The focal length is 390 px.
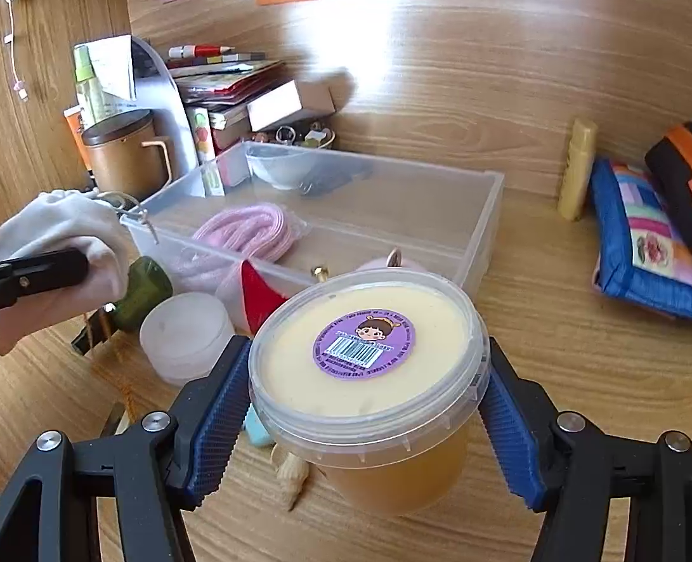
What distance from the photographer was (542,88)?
1.074 ft

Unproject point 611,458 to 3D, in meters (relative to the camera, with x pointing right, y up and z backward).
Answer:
(0.052, -0.037, -0.060)

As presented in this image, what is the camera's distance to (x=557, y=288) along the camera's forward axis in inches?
11.22

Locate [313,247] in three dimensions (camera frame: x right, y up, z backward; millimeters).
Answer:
(-30, 30, -352)

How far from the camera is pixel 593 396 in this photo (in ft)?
0.675

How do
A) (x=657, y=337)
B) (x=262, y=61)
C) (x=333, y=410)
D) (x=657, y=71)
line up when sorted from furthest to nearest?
1. (x=262, y=61)
2. (x=657, y=71)
3. (x=657, y=337)
4. (x=333, y=410)

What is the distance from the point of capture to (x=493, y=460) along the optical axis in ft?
0.617

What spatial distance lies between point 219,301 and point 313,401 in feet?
0.604

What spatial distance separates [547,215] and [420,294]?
12.50 inches

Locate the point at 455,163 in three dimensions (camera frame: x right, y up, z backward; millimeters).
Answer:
(124, 133, -420)

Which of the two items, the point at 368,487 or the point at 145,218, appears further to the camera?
the point at 145,218

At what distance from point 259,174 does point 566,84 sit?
0.341m

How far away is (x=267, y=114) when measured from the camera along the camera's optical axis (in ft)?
1.303

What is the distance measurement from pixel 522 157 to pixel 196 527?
436mm

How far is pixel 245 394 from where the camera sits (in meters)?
0.107

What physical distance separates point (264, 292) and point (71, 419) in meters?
0.178

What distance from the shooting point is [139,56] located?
0.333m

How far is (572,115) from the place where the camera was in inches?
12.96

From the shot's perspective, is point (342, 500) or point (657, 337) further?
point (657, 337)

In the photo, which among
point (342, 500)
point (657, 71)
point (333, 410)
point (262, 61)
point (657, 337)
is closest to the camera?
point (333, 410)

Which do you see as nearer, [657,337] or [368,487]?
[368,487]

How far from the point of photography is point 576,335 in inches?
9.65

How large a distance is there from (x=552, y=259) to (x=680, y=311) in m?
0.133
